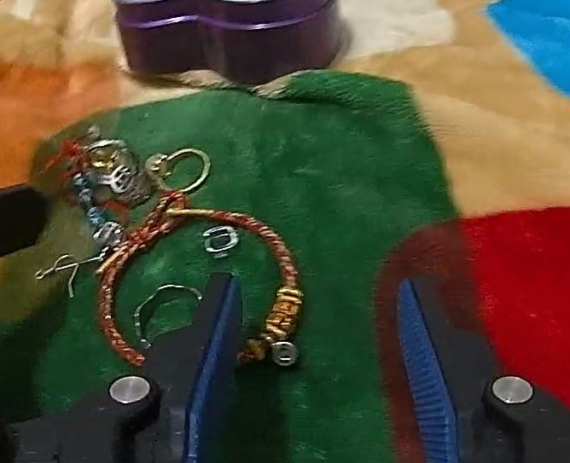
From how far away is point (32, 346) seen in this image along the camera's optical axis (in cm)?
14.1

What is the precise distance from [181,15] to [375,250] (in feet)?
0.399

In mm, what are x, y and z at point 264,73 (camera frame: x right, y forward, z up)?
(-8, 193, 59)

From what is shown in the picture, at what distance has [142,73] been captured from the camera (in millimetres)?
219

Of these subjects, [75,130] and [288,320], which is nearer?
[288,320]

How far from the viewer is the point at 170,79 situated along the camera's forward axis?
8.58 inches

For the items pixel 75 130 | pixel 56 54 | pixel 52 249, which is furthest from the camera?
pixel 56 54

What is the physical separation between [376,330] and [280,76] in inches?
4.23

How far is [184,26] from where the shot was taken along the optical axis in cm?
19.4

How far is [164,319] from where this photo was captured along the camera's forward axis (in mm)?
143

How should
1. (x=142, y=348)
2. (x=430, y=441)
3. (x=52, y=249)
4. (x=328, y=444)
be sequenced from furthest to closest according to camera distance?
1. (x=52, y=249)
2. (x=142, y=348)
3. (x=328, y=444)
4. (x=430, y=441)

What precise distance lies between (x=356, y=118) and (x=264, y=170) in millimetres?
36

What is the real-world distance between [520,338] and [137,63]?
185 millimetres

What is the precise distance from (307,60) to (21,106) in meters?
0.126

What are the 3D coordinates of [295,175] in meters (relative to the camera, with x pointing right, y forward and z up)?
(0.003, 0.168, 0.018)

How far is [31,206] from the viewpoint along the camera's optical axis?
0.136 metres

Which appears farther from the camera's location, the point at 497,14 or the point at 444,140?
the point at 497,14

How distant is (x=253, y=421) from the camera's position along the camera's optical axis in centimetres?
12.3

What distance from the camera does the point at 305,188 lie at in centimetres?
16.4

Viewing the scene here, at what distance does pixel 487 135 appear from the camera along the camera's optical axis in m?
0.153

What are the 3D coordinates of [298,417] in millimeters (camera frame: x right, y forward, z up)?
(3, 122, -45)

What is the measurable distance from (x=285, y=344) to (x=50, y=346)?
0.226ft

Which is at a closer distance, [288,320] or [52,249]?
[288,320]
